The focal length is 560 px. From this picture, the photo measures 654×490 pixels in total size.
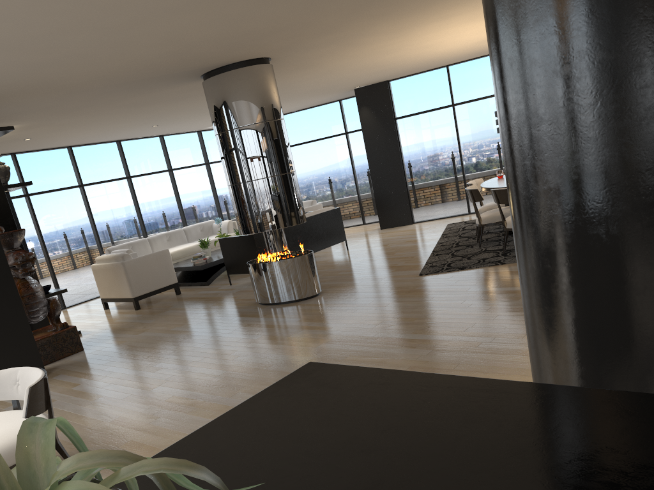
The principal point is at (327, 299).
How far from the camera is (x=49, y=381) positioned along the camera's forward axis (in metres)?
5.61

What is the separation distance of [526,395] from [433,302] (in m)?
4.59

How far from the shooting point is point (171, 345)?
5.98 meters

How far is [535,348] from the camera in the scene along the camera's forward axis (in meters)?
2.02

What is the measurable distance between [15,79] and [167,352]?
2.80 m

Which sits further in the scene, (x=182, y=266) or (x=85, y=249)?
(x=85, y=249)

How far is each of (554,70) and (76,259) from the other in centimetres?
999

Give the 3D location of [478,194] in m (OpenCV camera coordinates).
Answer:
(1.93, -1.33, 7.19)

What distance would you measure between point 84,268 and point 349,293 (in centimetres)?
601

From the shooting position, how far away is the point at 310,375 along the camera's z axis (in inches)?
48.5

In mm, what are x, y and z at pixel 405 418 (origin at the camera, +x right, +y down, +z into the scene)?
(131, 201, 947)

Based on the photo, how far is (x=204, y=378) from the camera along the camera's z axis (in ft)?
15.5

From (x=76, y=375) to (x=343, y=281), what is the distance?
335 centimetres

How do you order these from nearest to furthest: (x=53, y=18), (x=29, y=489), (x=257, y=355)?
1. (x=29, y=489)
2. (x=53, y=18)
3. (x=257, y=355)

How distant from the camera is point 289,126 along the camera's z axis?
1262cm

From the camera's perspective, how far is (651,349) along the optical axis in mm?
1791

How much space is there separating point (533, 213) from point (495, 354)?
2225 mm

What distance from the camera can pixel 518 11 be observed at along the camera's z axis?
1674 millimetres

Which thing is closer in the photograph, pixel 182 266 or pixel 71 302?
pixel 182 266

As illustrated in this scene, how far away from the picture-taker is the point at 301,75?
785 centimetres

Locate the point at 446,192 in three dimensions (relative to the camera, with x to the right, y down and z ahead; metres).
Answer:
(2.30, -2.05, 10.84)

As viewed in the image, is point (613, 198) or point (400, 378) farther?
point (613, 198)

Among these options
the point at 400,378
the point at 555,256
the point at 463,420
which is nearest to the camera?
the point at 463,420
